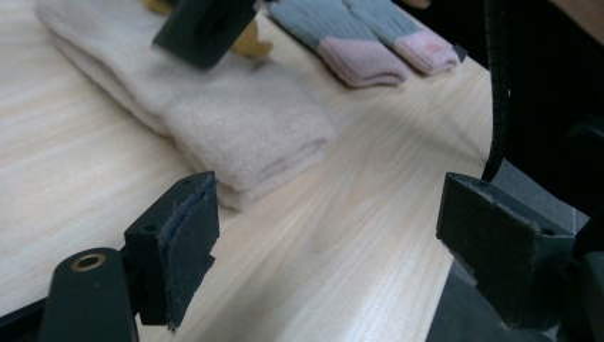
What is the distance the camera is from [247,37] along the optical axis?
0.174 metres

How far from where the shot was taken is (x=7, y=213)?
0.118m

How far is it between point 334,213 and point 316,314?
56mm

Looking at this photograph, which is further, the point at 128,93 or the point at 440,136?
the point at 440,136

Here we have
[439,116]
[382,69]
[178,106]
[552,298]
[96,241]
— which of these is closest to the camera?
[552,298]

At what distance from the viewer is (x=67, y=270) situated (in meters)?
0.058

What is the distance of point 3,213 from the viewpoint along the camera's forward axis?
118mm

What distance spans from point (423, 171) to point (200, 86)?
165 mm

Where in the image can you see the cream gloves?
(235, 128)

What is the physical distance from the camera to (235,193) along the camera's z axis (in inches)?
5.88

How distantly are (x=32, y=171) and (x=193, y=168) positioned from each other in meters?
0.065

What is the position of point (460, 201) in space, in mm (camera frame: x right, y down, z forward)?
(46, 9, 89)

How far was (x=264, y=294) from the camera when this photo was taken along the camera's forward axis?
0.135 meters

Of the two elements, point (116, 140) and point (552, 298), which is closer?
point (552, 298)

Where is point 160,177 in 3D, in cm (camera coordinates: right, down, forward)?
(-6.9, 0.3, 15.0)

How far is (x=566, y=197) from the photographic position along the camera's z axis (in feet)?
4.036

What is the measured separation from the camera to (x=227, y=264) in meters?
0.136

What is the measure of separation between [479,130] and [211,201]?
0.294 meters
